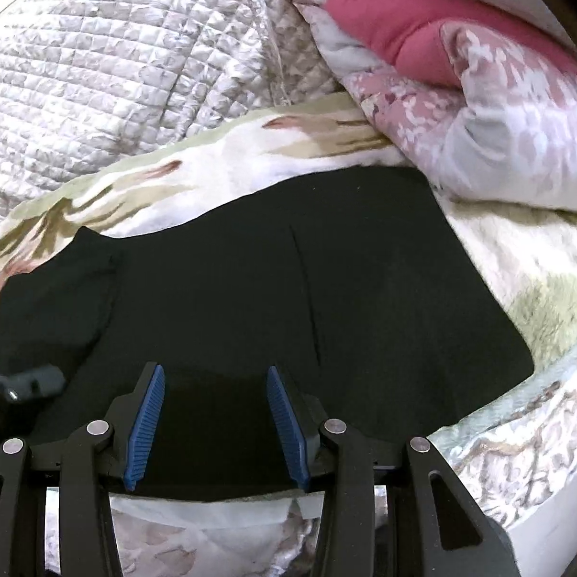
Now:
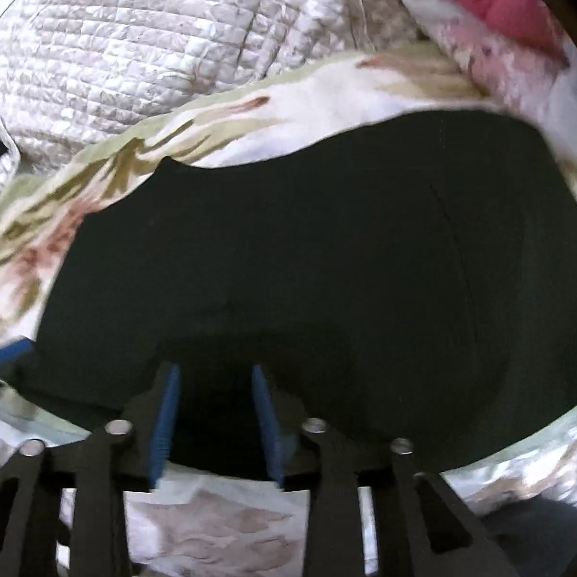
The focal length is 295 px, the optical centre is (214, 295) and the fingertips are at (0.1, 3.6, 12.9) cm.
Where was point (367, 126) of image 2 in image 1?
[252, 194]
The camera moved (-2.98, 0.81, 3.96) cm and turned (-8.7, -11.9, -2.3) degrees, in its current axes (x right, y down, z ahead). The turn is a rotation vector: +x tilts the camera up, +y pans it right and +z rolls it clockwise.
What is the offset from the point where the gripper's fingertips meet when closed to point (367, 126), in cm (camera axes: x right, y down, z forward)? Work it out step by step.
In image 1: (252, 194)
Lens distortion: too large to triangulate
Depth ≈ 14.6 cm
Right of the camera ≈ 9.8 cm
Down from the camera ≈ -10.8 cm
Offset = (right, down, depth) - fingertips = (9.8, -10.8, 14.6) - (0.1, 3.6, 12.9) = (9.7, -14.4, 1.7) cm
Between the fingers? no
